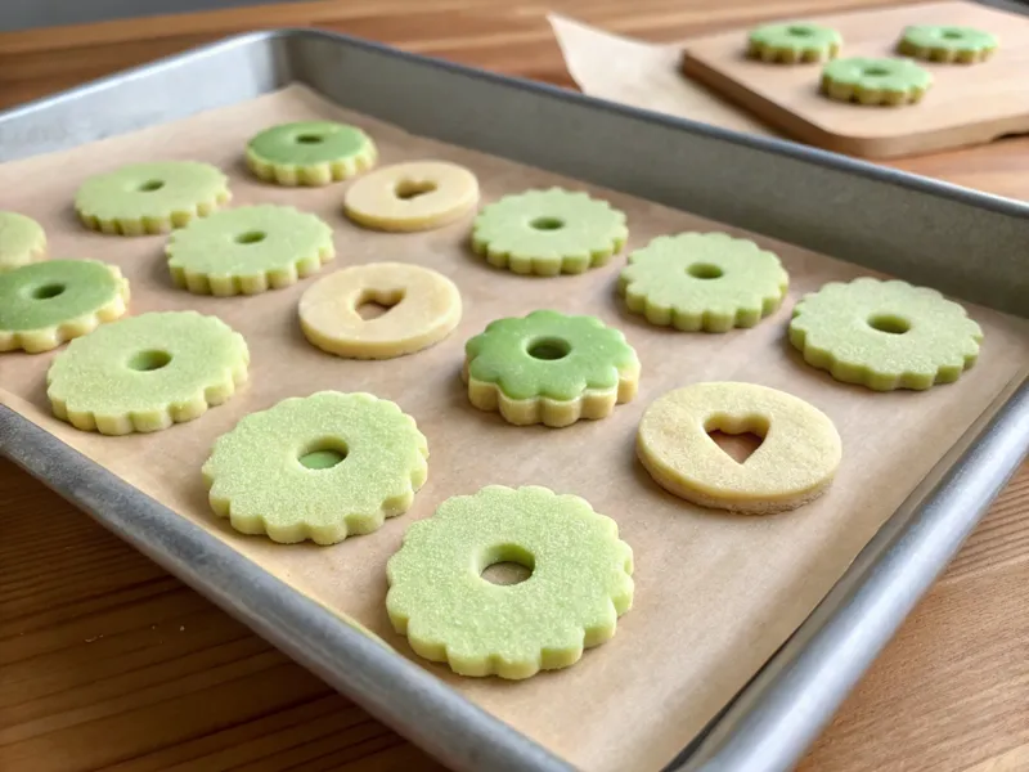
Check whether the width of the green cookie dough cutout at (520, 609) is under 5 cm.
No.

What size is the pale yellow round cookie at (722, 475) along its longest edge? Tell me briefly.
around 5.6 cm

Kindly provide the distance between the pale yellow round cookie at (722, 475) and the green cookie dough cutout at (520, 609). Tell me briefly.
About 7.6 cm apart.

